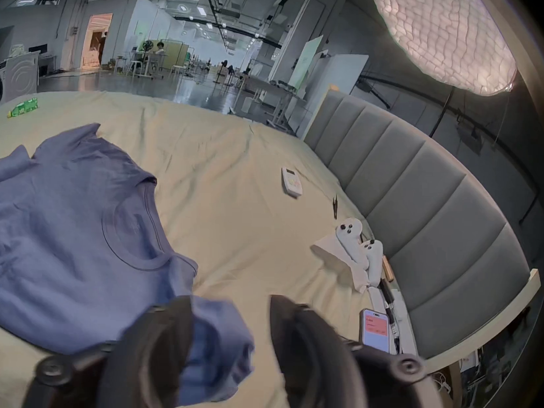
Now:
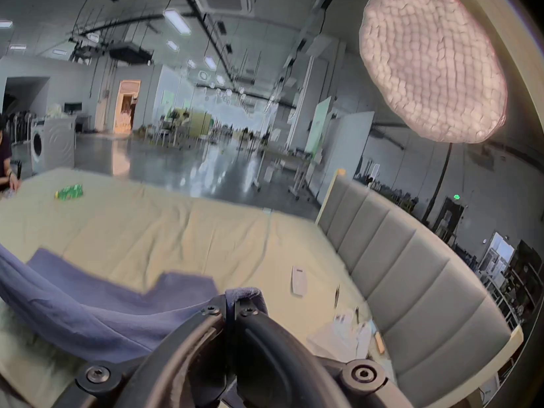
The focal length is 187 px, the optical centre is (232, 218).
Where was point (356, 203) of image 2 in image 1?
[351, 115]
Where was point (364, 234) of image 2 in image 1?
[361, 147]
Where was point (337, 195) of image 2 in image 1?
[328, 109]
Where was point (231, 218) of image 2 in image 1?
[207, 117]
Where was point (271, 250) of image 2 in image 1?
[255, 148]
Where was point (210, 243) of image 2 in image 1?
[180, 133]
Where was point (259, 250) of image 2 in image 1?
[241, 146]
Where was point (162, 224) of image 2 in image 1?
[122, 117]
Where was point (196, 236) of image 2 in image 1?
[164, 127]
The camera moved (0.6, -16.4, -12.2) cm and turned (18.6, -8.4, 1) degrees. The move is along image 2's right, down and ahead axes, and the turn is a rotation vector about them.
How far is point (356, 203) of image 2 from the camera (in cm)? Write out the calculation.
Match in image 1: (351, 115)
Lens distortion: too large to triangulate
Depth ≈ 78.4 cm
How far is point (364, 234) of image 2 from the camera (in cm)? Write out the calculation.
Match in image 1: (361, 147)
Lens distortion: too large to triangulate
Depth ≈ 68.0 cm
